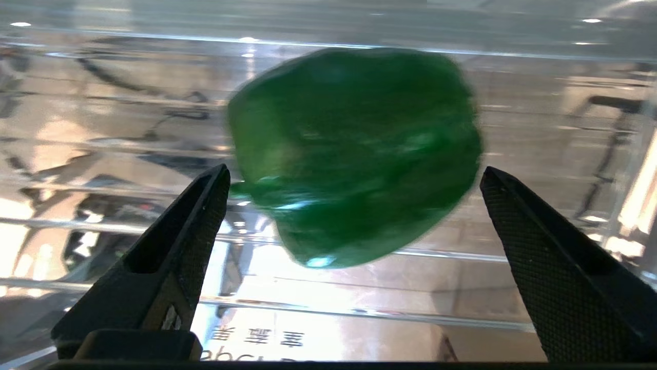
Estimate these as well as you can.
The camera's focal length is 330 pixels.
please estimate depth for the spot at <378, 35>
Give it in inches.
about 8.3 inches
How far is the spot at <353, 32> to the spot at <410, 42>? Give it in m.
about 0.037 metres
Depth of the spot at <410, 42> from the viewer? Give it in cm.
about 21.1 centimetres
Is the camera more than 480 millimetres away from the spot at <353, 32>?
no
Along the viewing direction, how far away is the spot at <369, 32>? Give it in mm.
about 212 millimetres
